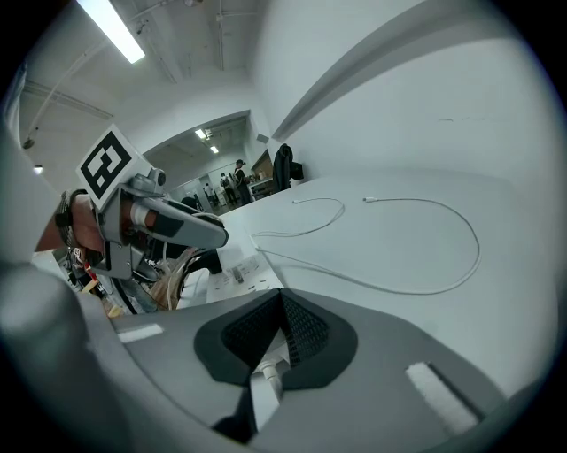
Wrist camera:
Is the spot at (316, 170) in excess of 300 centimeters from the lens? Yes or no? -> No
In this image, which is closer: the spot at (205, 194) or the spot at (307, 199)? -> The spot at (307, 199)
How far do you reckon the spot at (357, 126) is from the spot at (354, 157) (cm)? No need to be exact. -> Roughly 25 centimeters
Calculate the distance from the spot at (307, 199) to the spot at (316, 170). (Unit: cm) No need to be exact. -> Roughly 131 centimeters
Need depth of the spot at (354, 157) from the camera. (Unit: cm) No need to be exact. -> Roughly 98 centimeters
